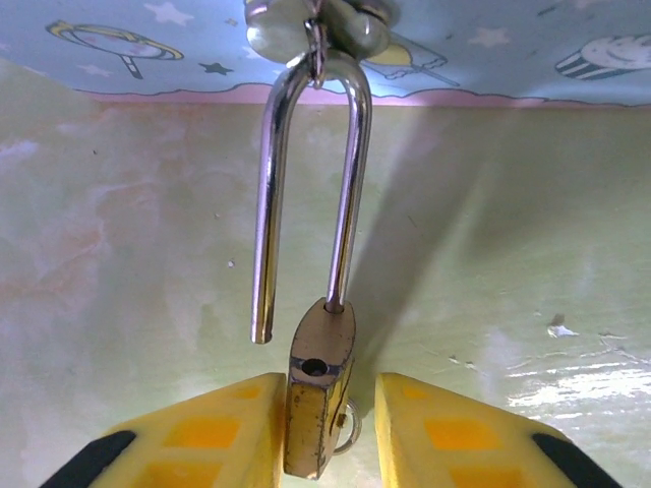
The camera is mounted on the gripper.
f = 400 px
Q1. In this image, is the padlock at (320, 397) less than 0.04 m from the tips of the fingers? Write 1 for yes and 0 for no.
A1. 1

